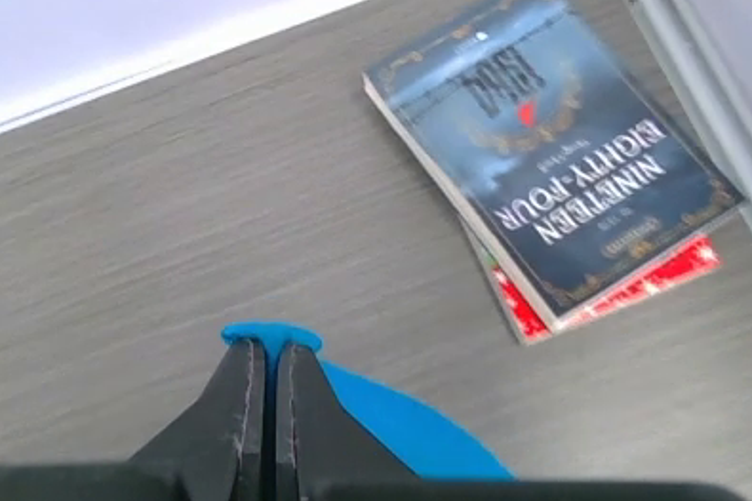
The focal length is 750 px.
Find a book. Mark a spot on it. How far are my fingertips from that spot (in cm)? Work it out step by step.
Where the fingertips would meet: pixel (274, 358), depth ≈ 14.9 cm
Book: pixel (566, 172), depth ≈ 47.0 cm
Forward = object depth − fingertip depth = 47.0 − 14.9 = 32.1 cm
Right of the fingertips ≈ 17.8 cm
Down from the fingertips ≈ -7.8 cm
Straight-line distance = √(forward² + right² + down²) = √(32.1² + 17.8² + (-7.8)²) = 37.5 cm
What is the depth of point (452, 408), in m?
0.48
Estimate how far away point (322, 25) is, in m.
0.57
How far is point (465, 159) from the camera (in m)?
0.48
